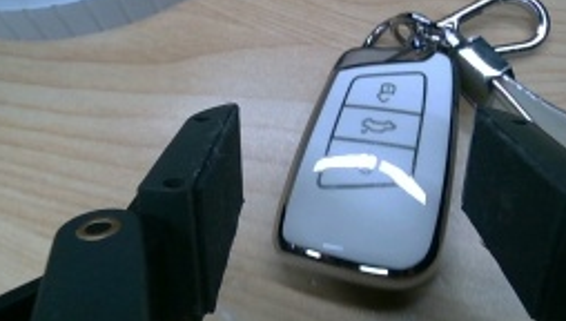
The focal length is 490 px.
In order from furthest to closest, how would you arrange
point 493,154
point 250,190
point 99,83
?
point 99,83 → point 250,190 → point 493,154

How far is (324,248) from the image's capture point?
0.371ft

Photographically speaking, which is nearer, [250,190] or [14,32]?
[250,190]

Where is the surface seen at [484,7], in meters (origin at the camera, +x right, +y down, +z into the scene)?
(0.066, -0.050, 0.151)

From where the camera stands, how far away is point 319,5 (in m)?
0.167

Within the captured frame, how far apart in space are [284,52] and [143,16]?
0.178 ft

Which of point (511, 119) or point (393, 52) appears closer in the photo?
point (511, 119)

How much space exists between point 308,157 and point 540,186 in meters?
0.061

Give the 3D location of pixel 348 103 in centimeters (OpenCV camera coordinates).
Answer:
(1.8, -1.5, 12.8)

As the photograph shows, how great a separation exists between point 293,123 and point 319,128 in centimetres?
2.1

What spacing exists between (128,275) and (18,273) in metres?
0.095

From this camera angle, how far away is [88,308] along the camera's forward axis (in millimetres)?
56

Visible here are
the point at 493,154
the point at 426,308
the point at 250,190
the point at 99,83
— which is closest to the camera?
the point at 493,154

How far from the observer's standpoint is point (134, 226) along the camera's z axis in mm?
70

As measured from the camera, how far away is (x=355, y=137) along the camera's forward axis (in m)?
0.123

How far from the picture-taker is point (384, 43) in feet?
0.500

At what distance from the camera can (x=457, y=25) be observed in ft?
0.494

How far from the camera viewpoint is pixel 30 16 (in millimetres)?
165

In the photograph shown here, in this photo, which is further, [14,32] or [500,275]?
[14,32]

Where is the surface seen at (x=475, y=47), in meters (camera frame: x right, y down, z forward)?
(0.054, -0.032, 0.131)

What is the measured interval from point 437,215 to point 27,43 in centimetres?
15.2

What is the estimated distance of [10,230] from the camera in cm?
14.4
